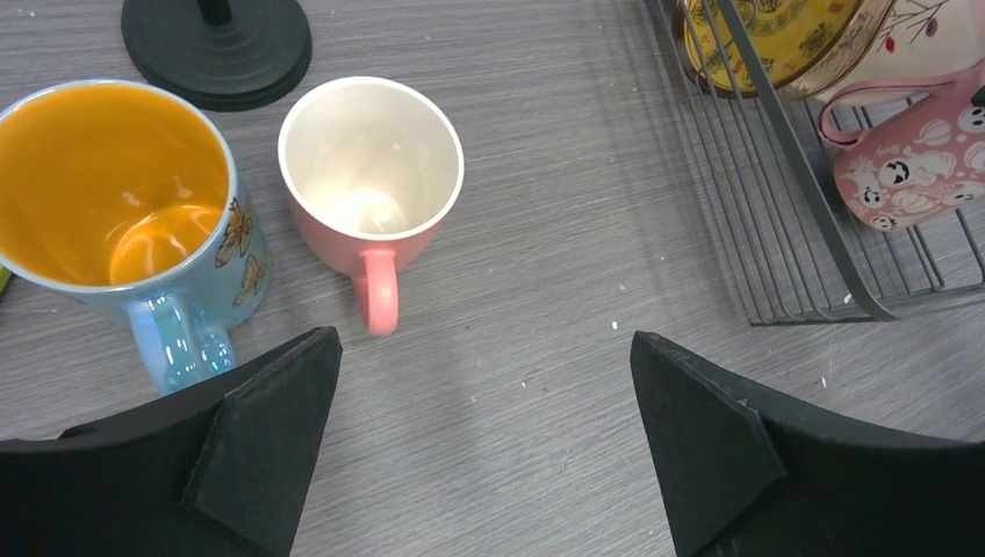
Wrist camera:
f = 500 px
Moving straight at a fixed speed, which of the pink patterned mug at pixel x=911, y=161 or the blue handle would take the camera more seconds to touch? the pink patterned mug
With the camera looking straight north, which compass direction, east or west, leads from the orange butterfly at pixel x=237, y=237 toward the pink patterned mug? east
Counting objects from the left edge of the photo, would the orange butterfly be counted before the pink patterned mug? yes
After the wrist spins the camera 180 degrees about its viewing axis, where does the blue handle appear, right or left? right
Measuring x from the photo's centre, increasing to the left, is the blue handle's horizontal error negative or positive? positive
